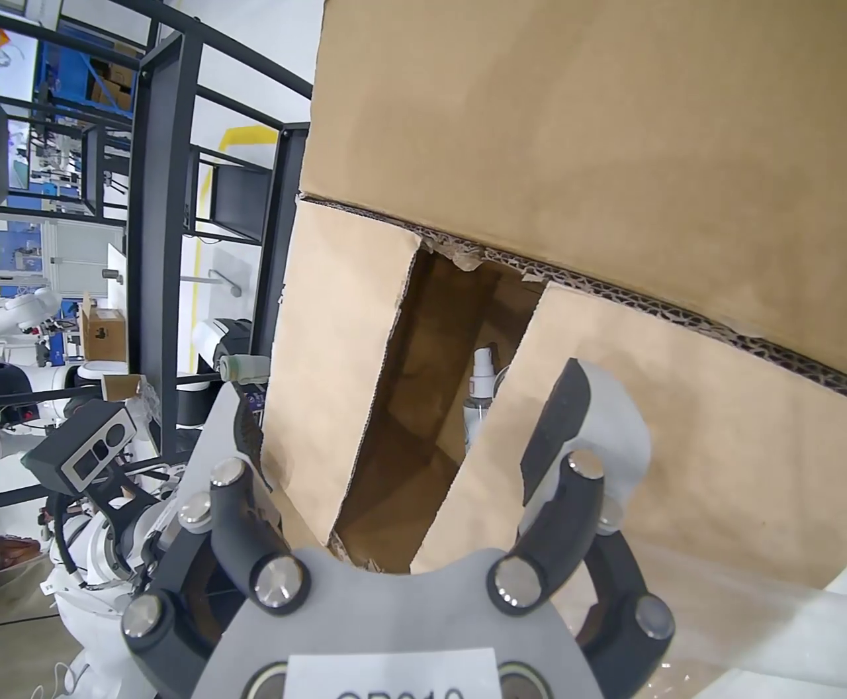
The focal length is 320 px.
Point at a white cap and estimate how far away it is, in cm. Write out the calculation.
Location: (484, 367)
Edge pixels: (482, 348), (482, 397)
Apparent span = 397 − 348 = 49 px
True span ≈ 4.3 cm
Depth = focal length × true span / apparent span = 320 × 4.3 / 49 = 28.1 cm
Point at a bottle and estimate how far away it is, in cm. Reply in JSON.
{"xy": [474, 408], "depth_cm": 27.5}
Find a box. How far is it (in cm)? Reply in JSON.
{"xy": [101, 326], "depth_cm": 145.0}
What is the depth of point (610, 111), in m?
0.089
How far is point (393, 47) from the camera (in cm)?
13.7
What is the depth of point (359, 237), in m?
0.174
